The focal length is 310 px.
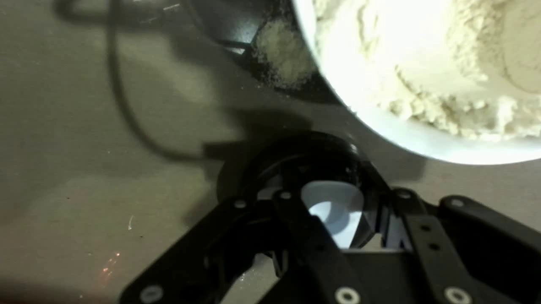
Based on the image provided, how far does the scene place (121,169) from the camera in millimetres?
217

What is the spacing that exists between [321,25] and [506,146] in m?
0.090

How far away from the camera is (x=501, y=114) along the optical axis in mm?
119

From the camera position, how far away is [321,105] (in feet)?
0.642

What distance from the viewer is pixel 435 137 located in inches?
5.20

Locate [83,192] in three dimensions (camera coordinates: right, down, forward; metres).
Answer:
(-0.138, 0.029, 0.226)

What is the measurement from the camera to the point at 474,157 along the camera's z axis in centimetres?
13.0

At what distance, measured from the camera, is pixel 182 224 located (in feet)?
0.793

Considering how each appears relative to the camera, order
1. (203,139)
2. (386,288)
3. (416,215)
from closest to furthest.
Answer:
(386,288) < (416,215) < (203,139)

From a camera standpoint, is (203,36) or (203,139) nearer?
(203,36)

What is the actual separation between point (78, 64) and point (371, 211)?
184mm

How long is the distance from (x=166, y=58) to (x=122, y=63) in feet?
0.087

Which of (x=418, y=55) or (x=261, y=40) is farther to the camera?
(x=261, y=40)

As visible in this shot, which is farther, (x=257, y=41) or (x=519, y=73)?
(x=257, y=41)

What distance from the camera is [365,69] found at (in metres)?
0.121

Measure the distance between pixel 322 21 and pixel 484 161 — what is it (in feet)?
0.292

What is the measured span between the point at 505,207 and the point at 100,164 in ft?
0.986

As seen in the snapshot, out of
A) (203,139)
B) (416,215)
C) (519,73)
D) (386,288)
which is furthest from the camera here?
(203,139)

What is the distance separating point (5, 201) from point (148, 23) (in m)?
0.177

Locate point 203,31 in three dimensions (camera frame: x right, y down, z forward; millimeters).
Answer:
(-39, -68, 174)

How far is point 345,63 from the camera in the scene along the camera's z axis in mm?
116

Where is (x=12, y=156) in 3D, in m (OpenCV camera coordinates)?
(-0.178, 0.003, 0.212)

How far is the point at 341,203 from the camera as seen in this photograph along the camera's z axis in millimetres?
152
